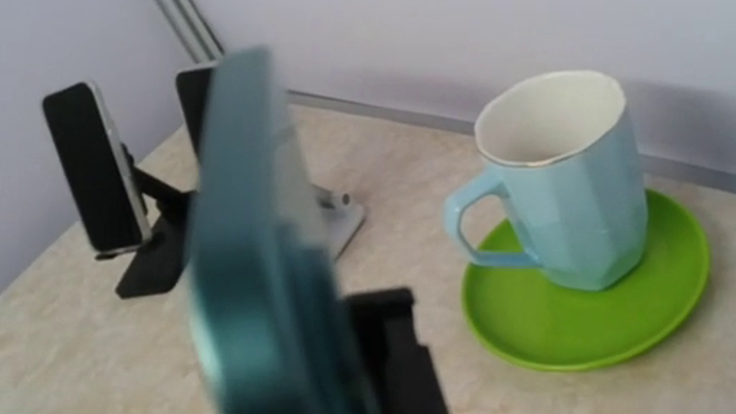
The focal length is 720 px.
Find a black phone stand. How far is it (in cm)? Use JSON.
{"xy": [154, 272], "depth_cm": 62.0}
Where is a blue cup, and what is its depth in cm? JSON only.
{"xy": [579, 209], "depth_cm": 36.2}
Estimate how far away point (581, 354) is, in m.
0.395
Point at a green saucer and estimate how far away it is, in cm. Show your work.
Pixel: (538, 324)
Edge pixels: (482, 340), (706, 245)
Apparent span = √((706 - 482)² + (340 - 245)²) = 243 px
Real span ≈ 14.2 cm
Depth = focal length · real span / apparent span = 720 · 14.2 / 243 = 42.1 cm
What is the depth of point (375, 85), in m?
0.696
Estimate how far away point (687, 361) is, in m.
0.376
